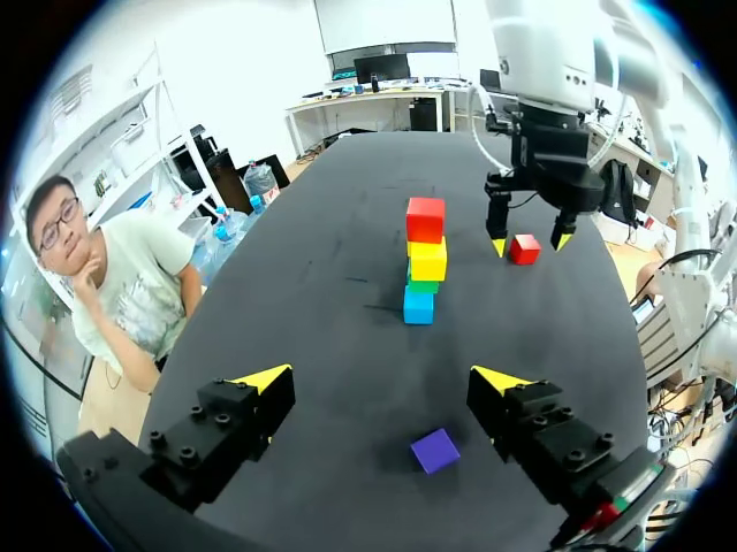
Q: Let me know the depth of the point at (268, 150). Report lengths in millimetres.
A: Estimated at 2237 millimetres.
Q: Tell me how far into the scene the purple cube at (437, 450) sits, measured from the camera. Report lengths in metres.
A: Roughly 0.154 metres.
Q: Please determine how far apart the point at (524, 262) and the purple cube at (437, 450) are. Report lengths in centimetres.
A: 25.7 centimetres
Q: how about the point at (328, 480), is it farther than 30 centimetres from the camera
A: No
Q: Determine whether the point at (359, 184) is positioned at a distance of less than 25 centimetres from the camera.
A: No
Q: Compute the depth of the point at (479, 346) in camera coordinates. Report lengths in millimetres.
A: Roughly 232 millimetres from the viewpoint.
